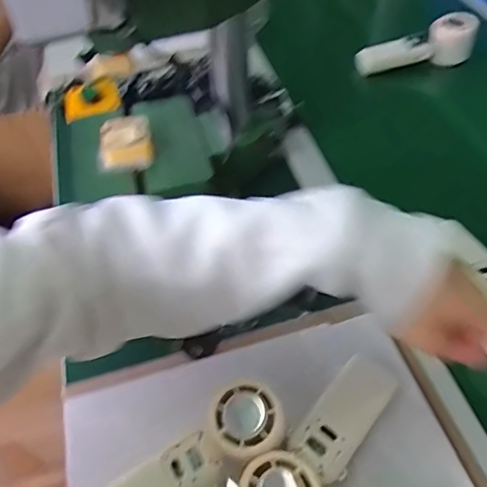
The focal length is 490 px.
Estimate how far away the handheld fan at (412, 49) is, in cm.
74.7
